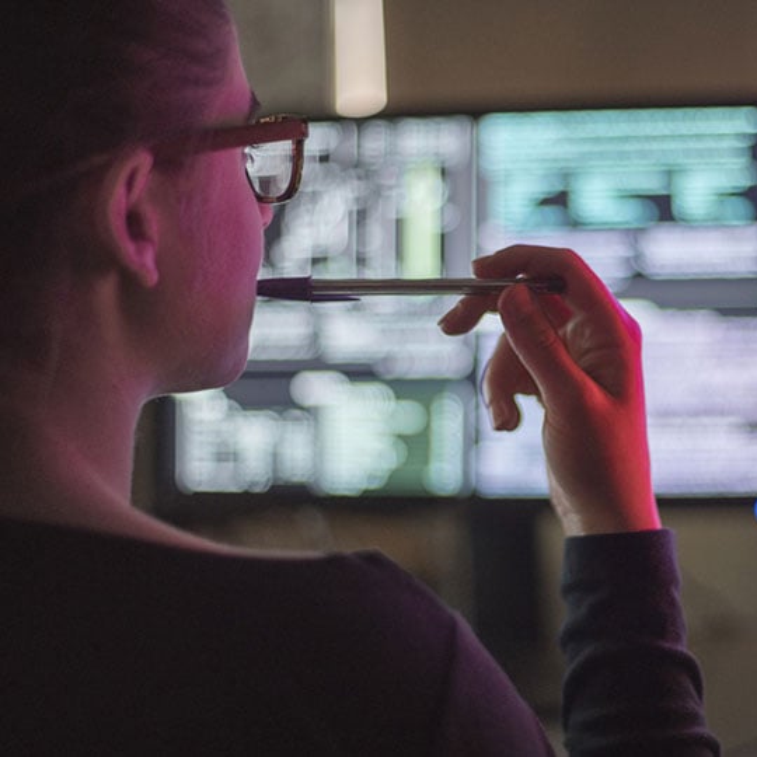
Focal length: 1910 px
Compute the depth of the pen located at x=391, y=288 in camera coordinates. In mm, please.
992 millimeters
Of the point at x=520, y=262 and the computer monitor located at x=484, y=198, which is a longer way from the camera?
The computer monitor located at x=484, y=198
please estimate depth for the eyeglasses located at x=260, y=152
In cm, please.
93 centimeters
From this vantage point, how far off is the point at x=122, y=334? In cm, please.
83 centimeters
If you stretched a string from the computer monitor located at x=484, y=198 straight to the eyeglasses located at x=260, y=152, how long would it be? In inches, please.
21 inches
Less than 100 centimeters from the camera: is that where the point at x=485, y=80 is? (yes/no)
No
